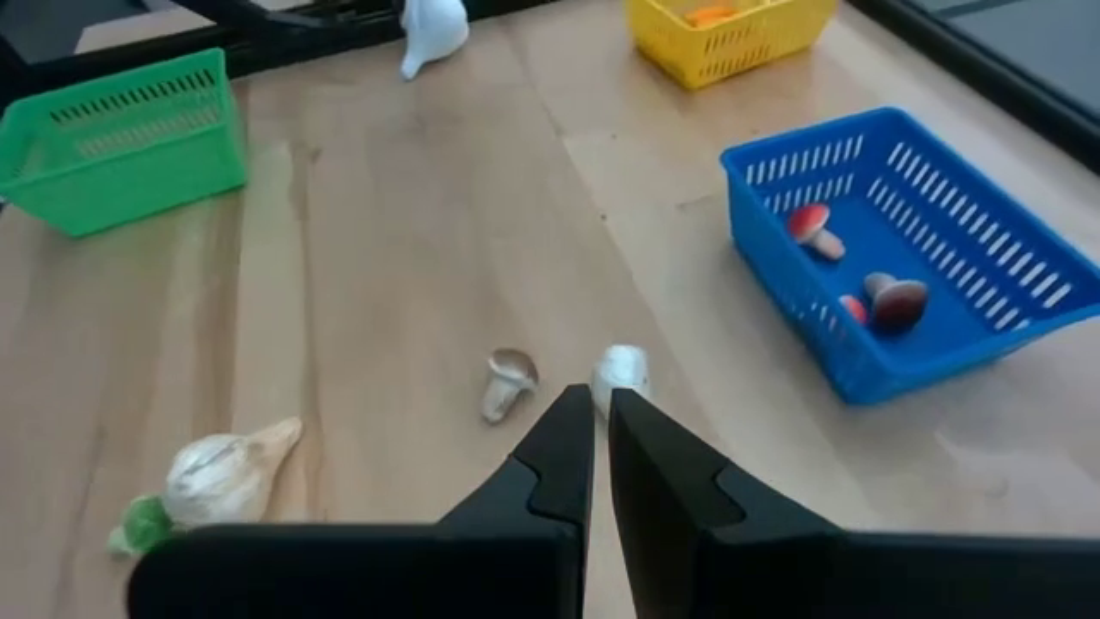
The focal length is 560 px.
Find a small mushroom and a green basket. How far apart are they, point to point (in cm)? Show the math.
Small mushroom: at (513, 368), depth: about 27.7 cm
Green basket: at (93, 131), depth: about 43.2 cm
Difference in the image plane: about 38.0 cm
Depth difference = 43.2 - 27.7 = 15.5 cm
Total distance = sqrt(difference in the image plane^2 + depth difference^2) = sqrt(38.0^2 + 15.5^2) = 41.0 cm
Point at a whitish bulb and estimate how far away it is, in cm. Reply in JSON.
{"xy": [621, 370], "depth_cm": 25.9}
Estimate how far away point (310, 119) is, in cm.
46.1
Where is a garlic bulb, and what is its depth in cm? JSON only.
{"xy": [224, 471], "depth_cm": 23.3}
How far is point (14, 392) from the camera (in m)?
0.320
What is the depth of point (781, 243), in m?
0.268
